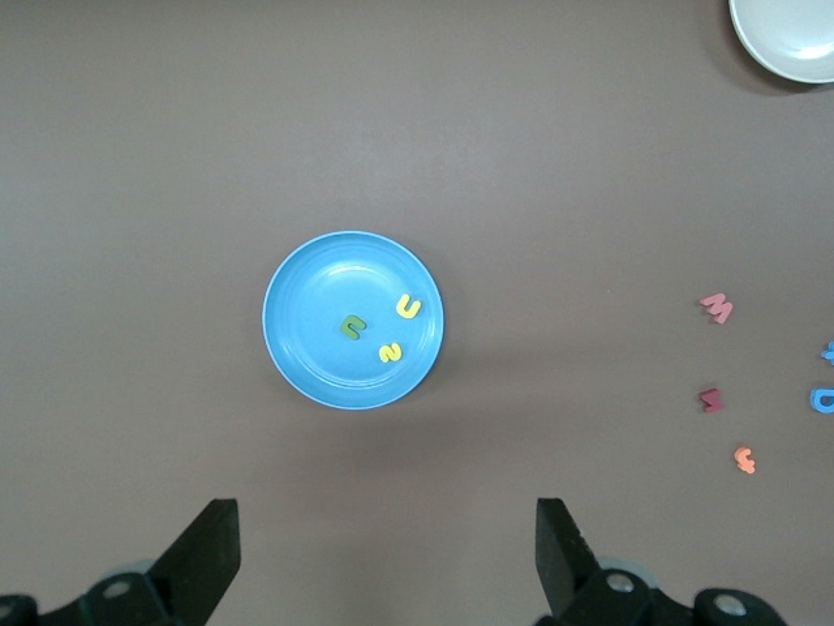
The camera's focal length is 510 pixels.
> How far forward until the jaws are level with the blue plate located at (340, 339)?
roughly 41 cm
